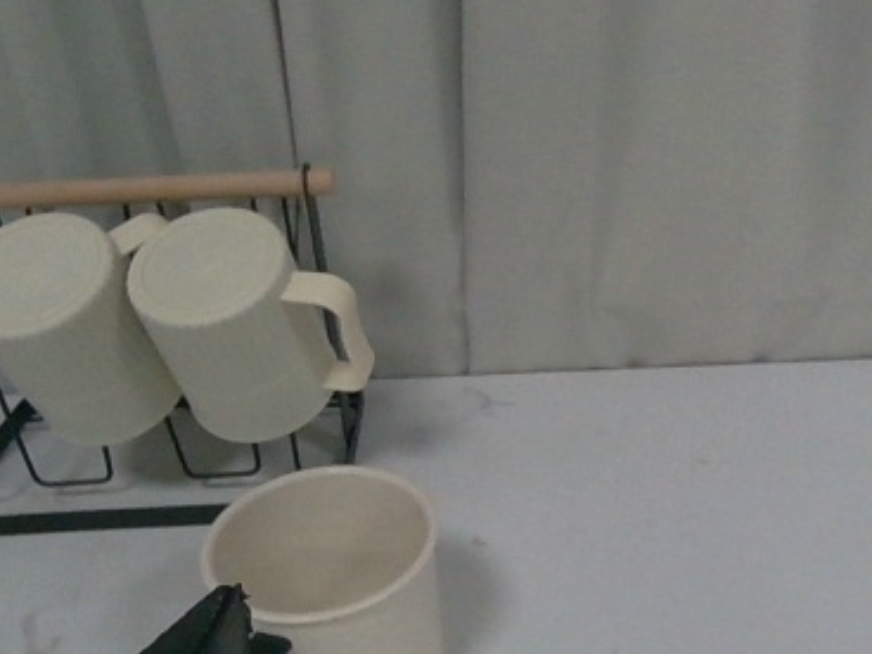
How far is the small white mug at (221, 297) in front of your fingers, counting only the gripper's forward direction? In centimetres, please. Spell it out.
Thirty-one centimetres.
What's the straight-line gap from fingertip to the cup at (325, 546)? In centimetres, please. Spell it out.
Thirty-five centimetres.
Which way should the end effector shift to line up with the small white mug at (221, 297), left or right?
Left.
